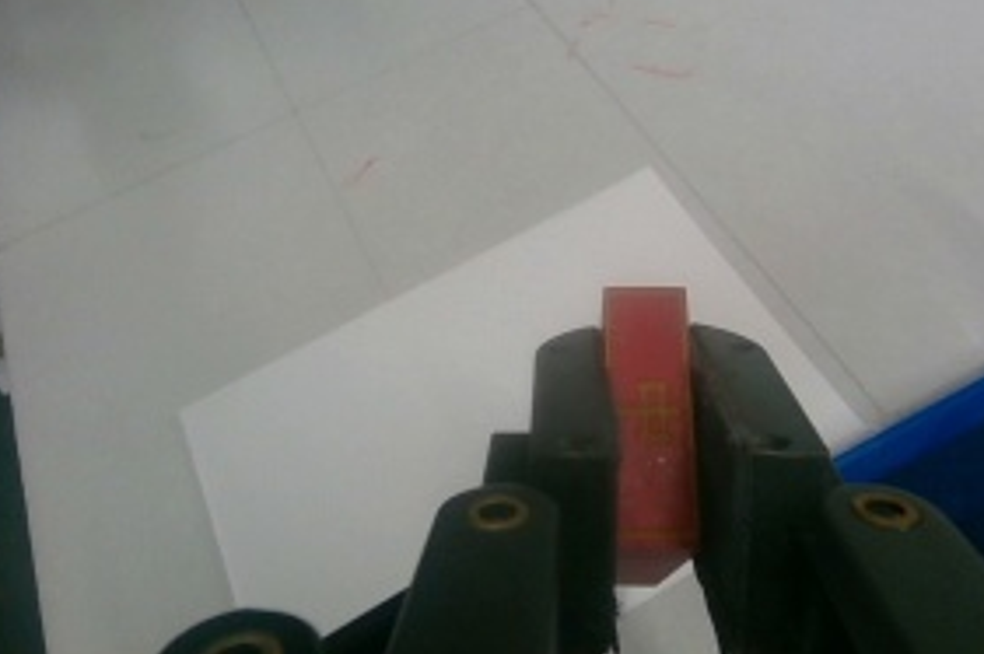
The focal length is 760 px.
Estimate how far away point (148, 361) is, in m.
0.214
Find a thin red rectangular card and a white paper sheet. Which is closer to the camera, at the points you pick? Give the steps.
Thin red rectangular card: pixel (646, 410), depth ≈ 9.4 cm
White paper sheet: pixel (362, 438), depth ≈ 19.4 cm
Comparison: 9.4 < 19.4
Answer: thin red rectangular card
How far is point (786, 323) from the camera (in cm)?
19.6
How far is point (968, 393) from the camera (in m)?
0.162
